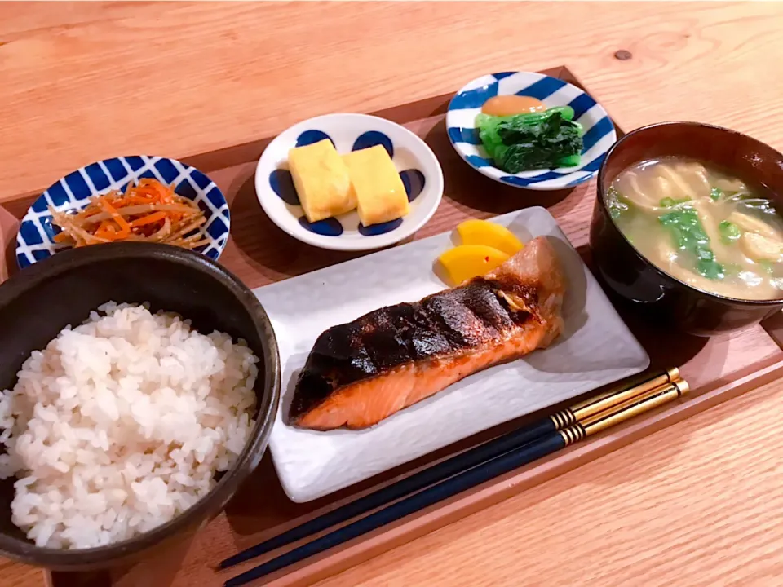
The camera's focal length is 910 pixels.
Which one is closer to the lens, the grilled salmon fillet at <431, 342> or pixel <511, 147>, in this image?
The nearer one is the grilled salmon fillet at <431, 342>.

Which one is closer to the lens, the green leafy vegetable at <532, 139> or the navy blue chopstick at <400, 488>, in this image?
The nearer one is the navy blue chopstick.

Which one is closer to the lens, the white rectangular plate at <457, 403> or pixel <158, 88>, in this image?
The nearer one is the white rectangular plate at <457, 403>.

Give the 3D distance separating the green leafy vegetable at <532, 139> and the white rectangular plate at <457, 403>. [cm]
I'd say 19.0 centimeters.

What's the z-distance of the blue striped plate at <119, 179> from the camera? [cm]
It's roughly 52.8 centimeters from the lens.

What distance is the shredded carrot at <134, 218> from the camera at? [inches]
I'd say 20.1 inches.

